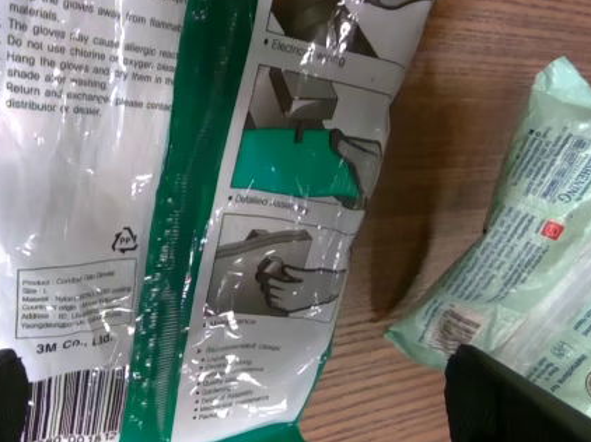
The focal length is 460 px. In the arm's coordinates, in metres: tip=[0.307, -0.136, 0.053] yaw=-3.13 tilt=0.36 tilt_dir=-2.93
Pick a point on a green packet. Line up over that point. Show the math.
Green packet: pixel (559, 295)
Spot straight below the gripper: (175, 258)
Error right in the image ≈ 0.124 m
Error up in the image ≈ -0.016 m
Image right, in the arm's axes = (cos(yaw), sin(yaw)) = (cos(-3.13), sin(-3.13)) = (-1.000, -0.012)
Image up, in the arm's axes = (-sin(yaw), cos(yaw)) = (0.012, -1.000)
Move = error right · image right + error up · image up = 0.124 · (-1.000, -0.012) + (-0.016) · (0.012, -1.000) = (-0.124, 0.015) m
New position = tip + move = (0.307, -0.136) + (-0.124, 0.015) = (0.183, -0.121) m
Distance to move = √((-0.124)² + 0.015²) = 0.125 m
Lined up to begin with (within 0.02 m)? 0.125 ≥ 0.02, so no
